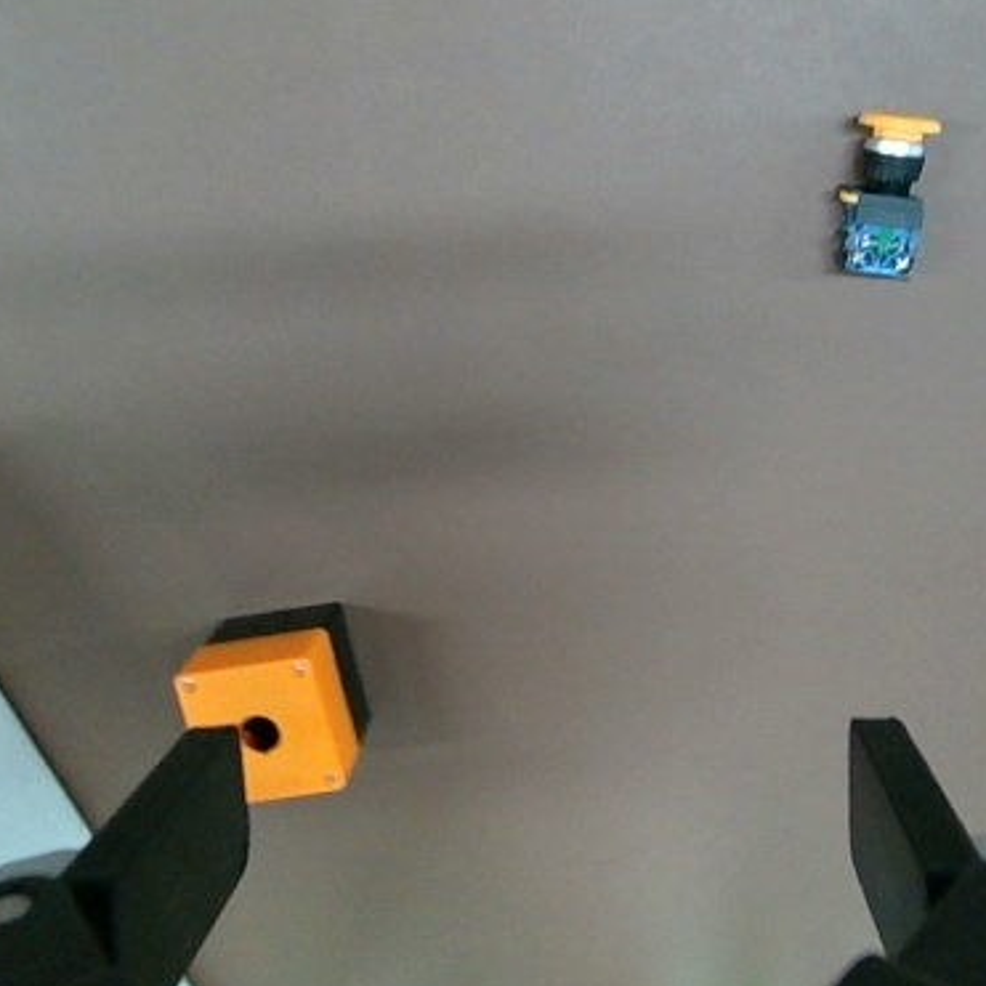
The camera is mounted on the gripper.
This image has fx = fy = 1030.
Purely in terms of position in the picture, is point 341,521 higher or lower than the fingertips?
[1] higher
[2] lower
1
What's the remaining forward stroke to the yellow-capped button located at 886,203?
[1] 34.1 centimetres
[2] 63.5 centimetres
1
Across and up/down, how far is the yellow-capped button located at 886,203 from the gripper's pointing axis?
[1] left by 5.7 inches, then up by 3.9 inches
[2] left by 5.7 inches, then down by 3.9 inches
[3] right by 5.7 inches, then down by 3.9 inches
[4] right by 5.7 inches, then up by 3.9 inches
4
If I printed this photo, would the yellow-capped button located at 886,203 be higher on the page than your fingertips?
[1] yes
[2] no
1
